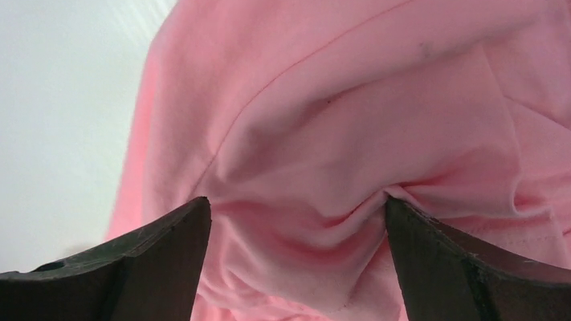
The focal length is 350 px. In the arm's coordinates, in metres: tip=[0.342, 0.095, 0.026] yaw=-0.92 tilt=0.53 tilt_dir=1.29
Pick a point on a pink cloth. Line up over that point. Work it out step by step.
Pink cloth: pixel (365, 74)
Going straight down, the gripper lands at: (297, 208)
Error right in the image ≈ 0.024 m
Error up in the image ≈ 0.058 m
Image right, in the arm's axes = (cos(yaw), sin(yaw)) = (cos(-0.92), sin(-0.92)) = (0.606, -0.796)
Image up, in the arm's axes = (-sin(yaw), cos(yaw)) = (0.796, 0.606)
Move = error right × image right + error up × image up = 0.024 × (0.606, -0.796) + 0.058 × (0.796, 0.606) = (0.061, 0.016) m
Goal = tip + move = (0.342, 0.095) + (0.061, 0.016) = (0.403, 0.111) m
Length of the move = √(0.061² + 0.016²) = 0.063 m
Lined up to begin with (within 0.02 m)? 0.063 ≥ 0.02, so no
